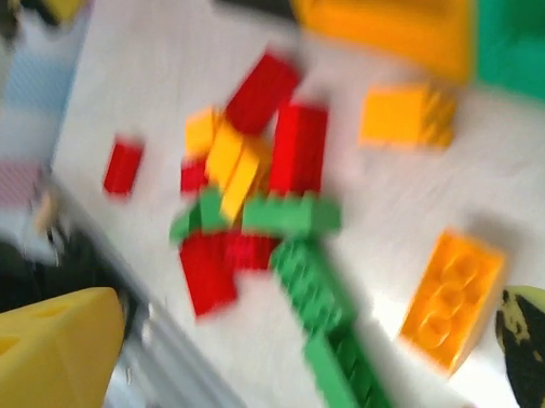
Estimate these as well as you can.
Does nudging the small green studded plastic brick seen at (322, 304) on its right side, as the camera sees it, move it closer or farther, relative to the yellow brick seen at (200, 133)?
closer

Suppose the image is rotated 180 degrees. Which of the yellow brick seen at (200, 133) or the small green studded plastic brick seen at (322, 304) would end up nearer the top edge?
the small green studded plastic brick

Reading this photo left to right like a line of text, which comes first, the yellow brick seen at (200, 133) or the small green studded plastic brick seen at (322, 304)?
the yellow brick

